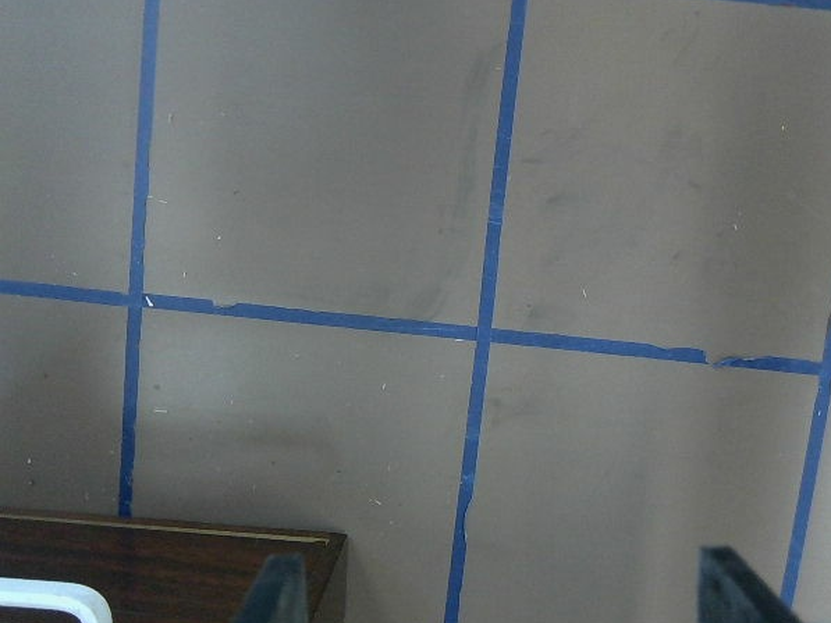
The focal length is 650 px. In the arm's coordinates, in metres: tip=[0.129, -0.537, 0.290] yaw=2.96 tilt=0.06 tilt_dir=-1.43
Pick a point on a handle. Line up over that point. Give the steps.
Handle: pixel (78, 600)
Where the gripper would land: (476, 391)
Error right in the picture: about -0.187 m
Error up in the picture: about -0.070 m
Picture right, in the arm's axes = (cos(yaw), sin(yaw)) = (cos(2.96), sin(2.96)) = (-0.984, 0.181)
Picture up, in the arm's axes = (-sin(yaw), cos(yaw)) = (-0.181, -0.984)
Move = error right * picture right + error up * picture up = -0.187 * (-0.984, 0.181) + (-0.070) * (-0.181, -0.984) = (0.197, 0.035) m
New position = tip + move = (0.129, -0.537) + (0.197, 0.035) = (0.326, -0.502) m
Length of the move = sqrt(0.197^2 + 0.035^2) = 0.200 m
Already lined up (within 0.02 m)? 0.200 >= 0.02, so no
